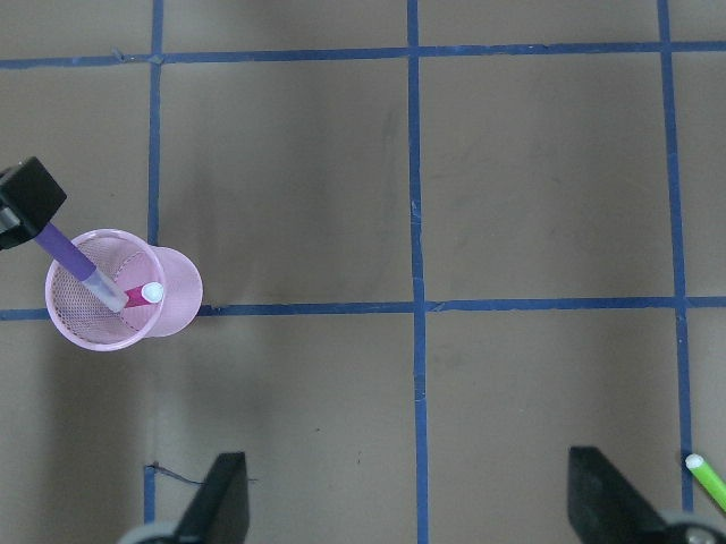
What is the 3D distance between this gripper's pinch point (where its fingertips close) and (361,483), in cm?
34.2

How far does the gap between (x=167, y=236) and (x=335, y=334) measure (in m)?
0.181

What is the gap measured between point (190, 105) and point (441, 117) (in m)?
0.237

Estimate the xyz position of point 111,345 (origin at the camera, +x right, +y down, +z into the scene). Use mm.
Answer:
(-185, 53, 386)

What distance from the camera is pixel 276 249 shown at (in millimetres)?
489

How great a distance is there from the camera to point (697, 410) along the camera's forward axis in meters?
0.474

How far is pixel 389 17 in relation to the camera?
1.636ft

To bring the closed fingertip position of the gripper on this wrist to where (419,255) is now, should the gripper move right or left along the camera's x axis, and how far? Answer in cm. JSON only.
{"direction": "right", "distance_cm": 3.8}

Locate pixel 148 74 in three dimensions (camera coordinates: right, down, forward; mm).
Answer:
(-206, -188, 500)

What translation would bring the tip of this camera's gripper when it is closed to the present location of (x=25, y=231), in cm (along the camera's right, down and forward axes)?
(-19.2, -7.9, 11.8)

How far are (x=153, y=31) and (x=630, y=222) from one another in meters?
0.482

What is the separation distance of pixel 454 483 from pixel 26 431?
0.395 metres

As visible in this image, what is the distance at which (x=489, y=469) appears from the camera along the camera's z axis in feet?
1.556

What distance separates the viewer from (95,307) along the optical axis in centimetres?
44.2

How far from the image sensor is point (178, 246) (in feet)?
1.608

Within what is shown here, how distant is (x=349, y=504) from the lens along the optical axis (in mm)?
474

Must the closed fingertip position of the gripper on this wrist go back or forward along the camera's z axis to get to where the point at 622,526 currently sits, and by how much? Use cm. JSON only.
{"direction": "back", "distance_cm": 4.7}

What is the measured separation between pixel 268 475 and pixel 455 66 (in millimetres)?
415

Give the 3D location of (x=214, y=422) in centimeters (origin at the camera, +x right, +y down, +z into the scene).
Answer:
(-13.7, 13.7, 48.1)

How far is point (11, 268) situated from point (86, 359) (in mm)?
113

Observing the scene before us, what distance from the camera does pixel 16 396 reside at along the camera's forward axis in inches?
19.12

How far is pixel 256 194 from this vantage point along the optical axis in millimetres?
492
